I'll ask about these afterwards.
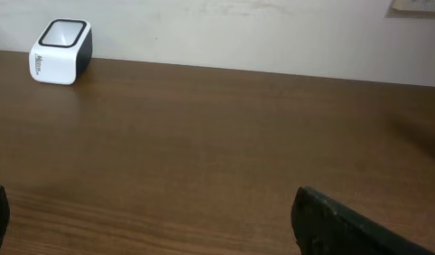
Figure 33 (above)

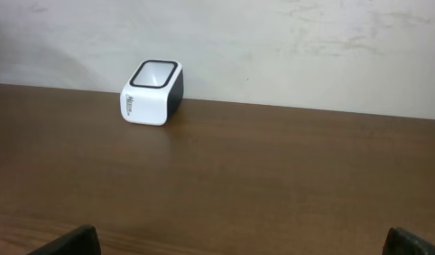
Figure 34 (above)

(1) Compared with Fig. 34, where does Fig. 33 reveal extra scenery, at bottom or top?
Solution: Bottom.
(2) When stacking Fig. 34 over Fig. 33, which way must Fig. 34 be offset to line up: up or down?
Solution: Up.
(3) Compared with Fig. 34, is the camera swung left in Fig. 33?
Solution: No.
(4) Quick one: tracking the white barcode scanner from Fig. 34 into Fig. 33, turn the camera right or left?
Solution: Left.
